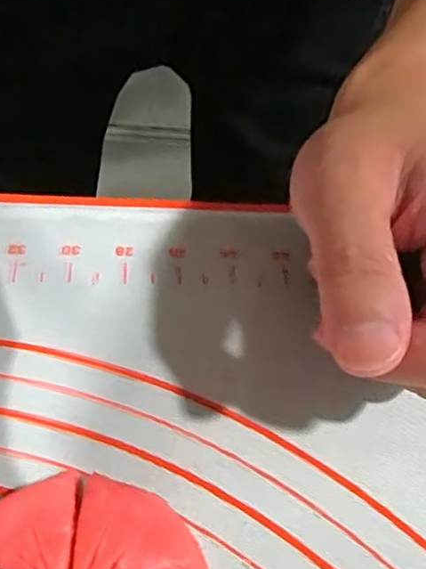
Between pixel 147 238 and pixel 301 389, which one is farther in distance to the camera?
pixel 147 238

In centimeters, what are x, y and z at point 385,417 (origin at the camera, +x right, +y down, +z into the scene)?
(5.3, 4.2, 20.8)

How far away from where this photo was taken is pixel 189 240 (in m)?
0.249

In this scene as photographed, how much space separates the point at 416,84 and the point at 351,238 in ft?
0.283

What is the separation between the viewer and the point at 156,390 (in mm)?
206

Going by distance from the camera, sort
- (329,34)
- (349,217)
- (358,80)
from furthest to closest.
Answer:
(329,34) → (358,80) → (349,217)

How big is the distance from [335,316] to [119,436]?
0.075 meters

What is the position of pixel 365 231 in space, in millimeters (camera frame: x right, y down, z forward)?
(38, -13, 173)

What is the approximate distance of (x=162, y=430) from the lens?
0.198 m

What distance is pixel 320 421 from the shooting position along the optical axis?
20.5cm

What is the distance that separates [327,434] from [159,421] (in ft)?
0.170

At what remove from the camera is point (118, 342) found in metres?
0.215

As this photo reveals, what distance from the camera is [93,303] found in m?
0.225

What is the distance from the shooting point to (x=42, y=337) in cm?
21.3

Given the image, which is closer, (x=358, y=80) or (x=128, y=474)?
(x=128, y=474)

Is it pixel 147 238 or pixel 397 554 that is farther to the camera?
pixel 147 238

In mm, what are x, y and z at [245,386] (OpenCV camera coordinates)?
(10, 33, 211)

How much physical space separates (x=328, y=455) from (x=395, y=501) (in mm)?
22

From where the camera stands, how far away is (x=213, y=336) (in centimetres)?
22.1

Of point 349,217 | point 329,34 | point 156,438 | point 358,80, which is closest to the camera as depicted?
point 349,217

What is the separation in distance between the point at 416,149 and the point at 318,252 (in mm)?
43

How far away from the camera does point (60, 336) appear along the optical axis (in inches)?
8.46
